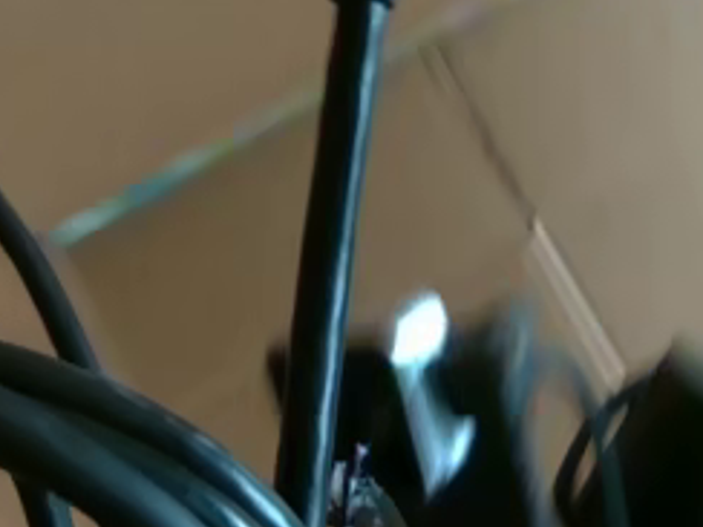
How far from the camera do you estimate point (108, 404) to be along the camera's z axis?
0.246 feet

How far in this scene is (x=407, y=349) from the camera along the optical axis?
0.22 metres

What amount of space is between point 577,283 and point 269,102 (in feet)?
1.14

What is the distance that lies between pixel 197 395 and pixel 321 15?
0.47m

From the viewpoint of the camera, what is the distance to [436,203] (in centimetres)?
94.0

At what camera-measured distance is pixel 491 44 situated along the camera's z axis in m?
0.93

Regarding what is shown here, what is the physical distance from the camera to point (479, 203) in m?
0.93

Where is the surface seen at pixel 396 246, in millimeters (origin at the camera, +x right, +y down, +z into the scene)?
(44, -19, 946)

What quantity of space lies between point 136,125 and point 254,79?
0.10m

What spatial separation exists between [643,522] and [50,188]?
59.8cm

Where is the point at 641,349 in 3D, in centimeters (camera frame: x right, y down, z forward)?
(27.9, 8.2, 91.8)

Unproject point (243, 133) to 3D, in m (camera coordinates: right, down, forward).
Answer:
(-0.108, -0.131, 0.930)

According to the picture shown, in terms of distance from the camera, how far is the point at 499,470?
0.23 metres

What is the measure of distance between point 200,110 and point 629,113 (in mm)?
430

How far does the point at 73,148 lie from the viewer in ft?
2.18

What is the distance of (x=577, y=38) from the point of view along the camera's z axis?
91.7cm

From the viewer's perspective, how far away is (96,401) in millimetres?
75

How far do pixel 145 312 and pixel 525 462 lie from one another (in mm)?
805
